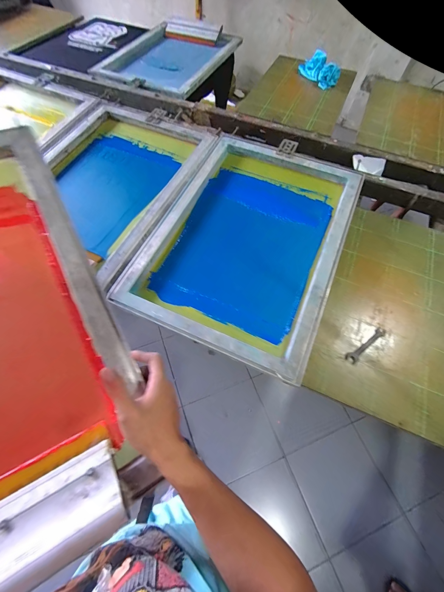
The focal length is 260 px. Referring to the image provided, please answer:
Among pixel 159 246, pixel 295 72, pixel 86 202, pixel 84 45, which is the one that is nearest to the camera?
pixel 159 246

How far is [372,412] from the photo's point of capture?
1.747ft

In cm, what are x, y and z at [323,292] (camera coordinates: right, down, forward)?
(24.2, -0.8, 61.2)

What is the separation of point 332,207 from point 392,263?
22.9cm

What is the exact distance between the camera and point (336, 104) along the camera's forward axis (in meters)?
1.12

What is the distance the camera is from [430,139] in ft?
3.36

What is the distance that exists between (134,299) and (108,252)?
6.73 inches

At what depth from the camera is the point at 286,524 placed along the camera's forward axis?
1185 mm

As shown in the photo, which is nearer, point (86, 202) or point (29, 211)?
point (29, 211)

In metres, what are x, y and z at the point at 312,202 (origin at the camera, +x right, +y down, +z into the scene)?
(0.271, -0.282, 0.772)

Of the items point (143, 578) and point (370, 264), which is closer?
point (143, 578)

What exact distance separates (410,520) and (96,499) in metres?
1.48

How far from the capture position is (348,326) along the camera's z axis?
61.1 cm

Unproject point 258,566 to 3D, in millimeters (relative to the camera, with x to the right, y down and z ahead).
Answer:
(42, 306, 290)

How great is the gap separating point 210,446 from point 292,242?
1.15 meters

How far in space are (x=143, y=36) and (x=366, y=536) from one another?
2623 mm

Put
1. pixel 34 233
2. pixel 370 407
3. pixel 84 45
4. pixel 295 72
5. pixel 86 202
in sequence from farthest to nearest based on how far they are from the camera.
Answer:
pixel 84 45, pixel 295 72, pixel 86 202, pixel 370 407, pixel 34 233

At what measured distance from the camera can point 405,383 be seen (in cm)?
56.0

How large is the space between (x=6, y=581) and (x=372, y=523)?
1422 mm

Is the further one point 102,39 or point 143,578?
point 102,39

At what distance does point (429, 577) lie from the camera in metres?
1.02

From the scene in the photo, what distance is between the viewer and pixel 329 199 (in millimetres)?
767

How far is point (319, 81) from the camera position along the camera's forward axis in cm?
113.9
